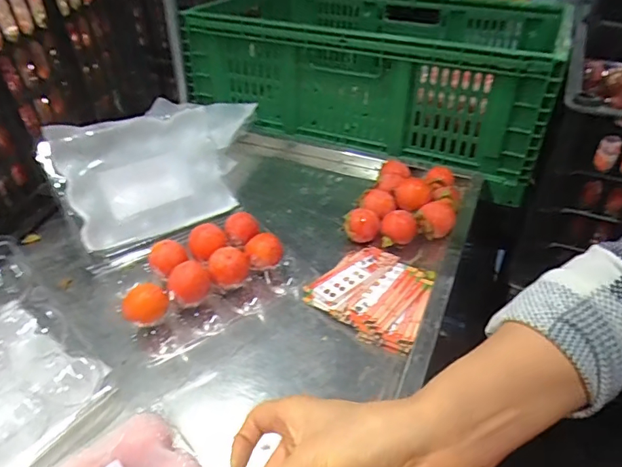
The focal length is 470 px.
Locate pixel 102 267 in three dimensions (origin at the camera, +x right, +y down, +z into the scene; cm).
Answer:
(-22.8, 3.8, 51.8)

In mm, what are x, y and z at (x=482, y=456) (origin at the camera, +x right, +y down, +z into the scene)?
(100, 130, 275)

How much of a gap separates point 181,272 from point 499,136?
48.7 cm

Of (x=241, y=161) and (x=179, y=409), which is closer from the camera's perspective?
(x=179, y=409)

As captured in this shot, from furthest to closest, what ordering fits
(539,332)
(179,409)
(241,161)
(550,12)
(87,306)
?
(550,12), (241,161), (87,306), (179,409), (539,332)

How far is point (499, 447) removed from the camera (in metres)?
0.29

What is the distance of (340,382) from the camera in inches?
17.13

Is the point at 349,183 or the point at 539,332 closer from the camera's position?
the point at 539,332

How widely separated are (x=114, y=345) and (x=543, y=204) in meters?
0.56

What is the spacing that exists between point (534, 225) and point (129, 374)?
0.55 meters

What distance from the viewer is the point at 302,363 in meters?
0.45

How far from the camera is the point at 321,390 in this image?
0.43 metres

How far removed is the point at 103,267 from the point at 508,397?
0.42 m

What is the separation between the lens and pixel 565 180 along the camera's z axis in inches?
24.08

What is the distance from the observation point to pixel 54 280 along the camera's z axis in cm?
53.7

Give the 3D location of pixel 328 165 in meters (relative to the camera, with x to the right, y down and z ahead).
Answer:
(0.028, -0.112, 0.783)

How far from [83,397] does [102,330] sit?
0.384 ft

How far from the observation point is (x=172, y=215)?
1.887ft

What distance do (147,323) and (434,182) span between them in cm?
41.6

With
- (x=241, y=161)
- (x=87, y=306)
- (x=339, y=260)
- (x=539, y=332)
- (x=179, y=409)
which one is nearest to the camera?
(x=539, y=332)

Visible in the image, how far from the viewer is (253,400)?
0.43m

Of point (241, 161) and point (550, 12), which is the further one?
point (550, 12)

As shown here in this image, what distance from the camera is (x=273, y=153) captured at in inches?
31.21
